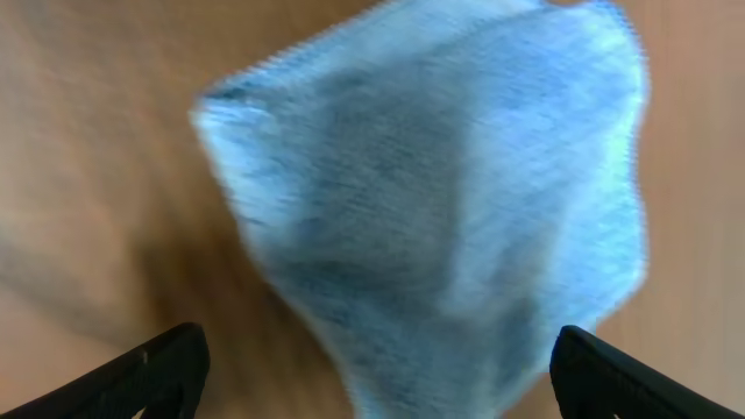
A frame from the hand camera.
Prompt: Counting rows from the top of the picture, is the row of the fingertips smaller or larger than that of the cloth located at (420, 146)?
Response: larger

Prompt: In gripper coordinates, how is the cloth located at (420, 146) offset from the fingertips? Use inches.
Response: right: 0.6 in, up: 1.6 in, forward: 1.5 in

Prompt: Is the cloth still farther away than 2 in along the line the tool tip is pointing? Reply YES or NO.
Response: NO

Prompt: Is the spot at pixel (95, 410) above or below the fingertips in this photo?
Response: below

